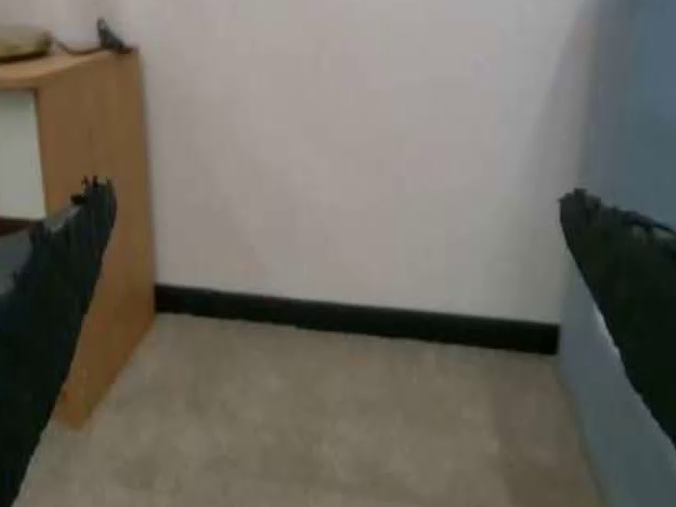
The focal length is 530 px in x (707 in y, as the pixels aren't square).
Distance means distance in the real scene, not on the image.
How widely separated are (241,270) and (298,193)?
0.588 feet

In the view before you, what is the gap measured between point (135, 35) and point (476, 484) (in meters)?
0.846

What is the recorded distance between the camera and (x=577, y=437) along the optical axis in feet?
2.953

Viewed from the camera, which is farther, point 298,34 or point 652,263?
point 298,34

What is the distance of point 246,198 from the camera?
1049 mm

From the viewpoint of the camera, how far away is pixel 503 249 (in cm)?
102.7

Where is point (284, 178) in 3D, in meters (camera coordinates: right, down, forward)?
(-0.108, -0.112, 1.030)

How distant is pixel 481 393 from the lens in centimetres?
97.5

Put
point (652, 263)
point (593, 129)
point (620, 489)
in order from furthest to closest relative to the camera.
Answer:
point (593, 129)
point (620, 489)
point (652, 263)

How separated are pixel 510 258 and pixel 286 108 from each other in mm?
476

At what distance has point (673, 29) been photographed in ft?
2.472

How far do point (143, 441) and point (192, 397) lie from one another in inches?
4.35

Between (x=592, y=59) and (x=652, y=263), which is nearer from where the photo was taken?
(x=652, y=263)

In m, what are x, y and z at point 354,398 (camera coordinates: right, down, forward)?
(0.026, 0.190, 0.947)

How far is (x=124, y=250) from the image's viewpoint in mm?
958

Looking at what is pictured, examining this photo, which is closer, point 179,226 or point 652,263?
point 652,263

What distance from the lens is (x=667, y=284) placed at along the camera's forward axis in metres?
0.096

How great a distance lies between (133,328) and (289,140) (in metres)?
0.413

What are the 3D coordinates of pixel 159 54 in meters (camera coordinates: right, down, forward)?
(-0.351, -0.293, 0.986)

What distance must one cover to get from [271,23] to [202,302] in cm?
46.5

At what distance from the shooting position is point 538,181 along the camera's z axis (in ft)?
3.234

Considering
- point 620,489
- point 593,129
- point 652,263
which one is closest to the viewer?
point 652,263

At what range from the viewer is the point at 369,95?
0.971m
